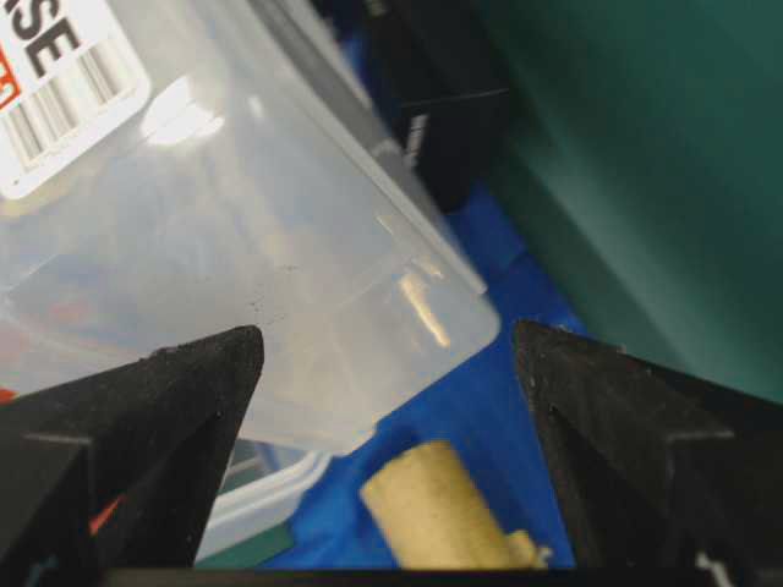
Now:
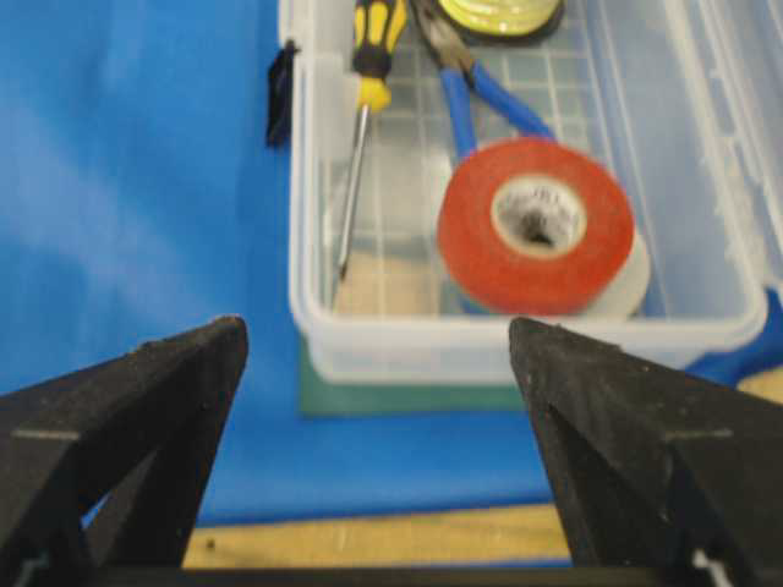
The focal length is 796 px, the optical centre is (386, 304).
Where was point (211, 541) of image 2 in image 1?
out of view
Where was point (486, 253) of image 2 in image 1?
hidden
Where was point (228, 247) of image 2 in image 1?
out of view
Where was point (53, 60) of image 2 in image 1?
out of view
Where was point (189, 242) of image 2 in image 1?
out of view
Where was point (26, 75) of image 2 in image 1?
out of view
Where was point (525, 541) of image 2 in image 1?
out of view
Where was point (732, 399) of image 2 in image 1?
on the gripper
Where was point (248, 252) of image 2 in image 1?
out of view
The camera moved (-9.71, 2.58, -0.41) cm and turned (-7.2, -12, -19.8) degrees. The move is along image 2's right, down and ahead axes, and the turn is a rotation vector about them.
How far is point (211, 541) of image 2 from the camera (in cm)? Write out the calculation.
Same point in image 1: out of view, so can't triangulate
Depth ≈ 32.2 cm
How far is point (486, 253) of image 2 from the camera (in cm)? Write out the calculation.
Same point in image 1: hidden, so can't triangulate
Depth ≈ 30.3 cm
